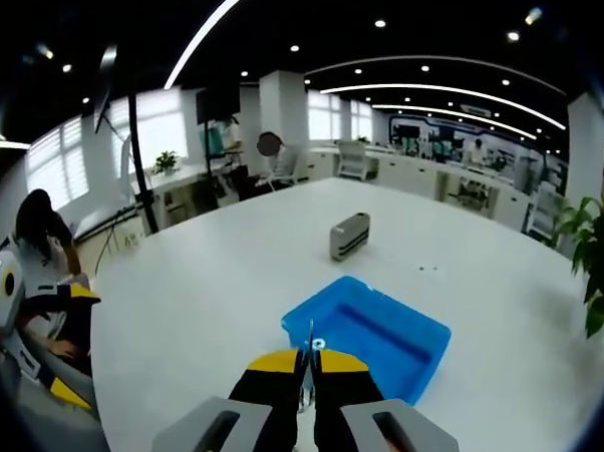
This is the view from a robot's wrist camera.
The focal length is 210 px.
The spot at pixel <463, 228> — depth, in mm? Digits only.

537

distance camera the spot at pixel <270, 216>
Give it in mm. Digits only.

643

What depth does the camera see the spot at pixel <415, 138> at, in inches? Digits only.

180.9

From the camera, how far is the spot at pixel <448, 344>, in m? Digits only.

0.204

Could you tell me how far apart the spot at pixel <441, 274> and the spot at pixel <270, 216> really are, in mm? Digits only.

491

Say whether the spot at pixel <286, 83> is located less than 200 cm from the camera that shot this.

no

